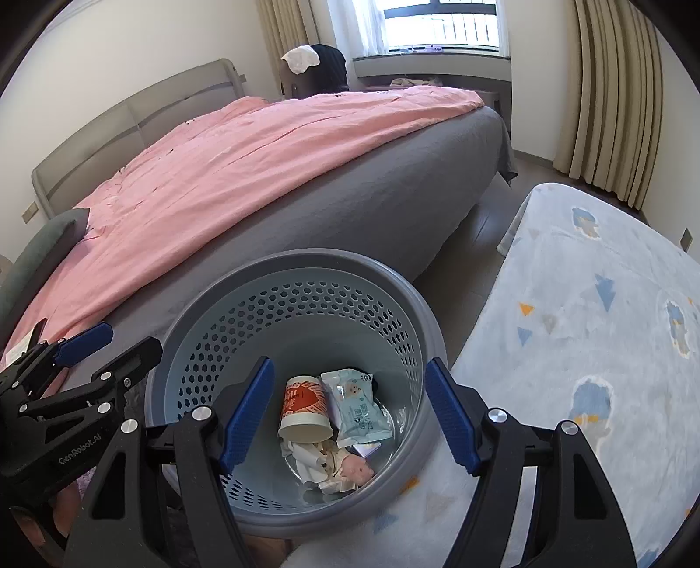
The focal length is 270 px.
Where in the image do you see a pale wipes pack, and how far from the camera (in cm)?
[359, 406], 34.2 cm

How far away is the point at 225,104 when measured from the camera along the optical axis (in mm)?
1634

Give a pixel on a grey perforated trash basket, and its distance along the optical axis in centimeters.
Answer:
(306,258), 28.1 centimeters

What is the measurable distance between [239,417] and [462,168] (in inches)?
28.02

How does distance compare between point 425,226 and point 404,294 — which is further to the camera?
point 425,226

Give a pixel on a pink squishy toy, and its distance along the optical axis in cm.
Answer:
(357,470), 29.8 cm

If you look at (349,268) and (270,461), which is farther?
(270,461)

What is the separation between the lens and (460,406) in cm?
7.9

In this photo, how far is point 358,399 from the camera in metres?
0.349

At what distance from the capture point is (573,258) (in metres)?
0.233

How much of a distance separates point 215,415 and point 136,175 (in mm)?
1316

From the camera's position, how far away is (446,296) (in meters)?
0.840

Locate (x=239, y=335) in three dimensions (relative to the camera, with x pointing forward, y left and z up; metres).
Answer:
(0.310, 0.138, -0.054)

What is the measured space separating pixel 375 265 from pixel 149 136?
7.063 feet

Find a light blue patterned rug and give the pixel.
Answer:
(591, 328)

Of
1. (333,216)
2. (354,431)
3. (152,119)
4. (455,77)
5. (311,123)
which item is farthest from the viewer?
(455,77)

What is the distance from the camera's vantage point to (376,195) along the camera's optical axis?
16.01 inches

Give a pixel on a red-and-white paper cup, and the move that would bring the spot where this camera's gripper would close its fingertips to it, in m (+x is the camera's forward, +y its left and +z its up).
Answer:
(304, 409), offset (0.186, 0.059, -0.112)

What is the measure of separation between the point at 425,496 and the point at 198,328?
26.7 centimetres

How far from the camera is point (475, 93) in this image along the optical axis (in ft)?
2.434

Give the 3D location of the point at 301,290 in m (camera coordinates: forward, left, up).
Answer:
(0.310, 0.058, 0.002)

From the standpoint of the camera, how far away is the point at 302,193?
0.360 metres
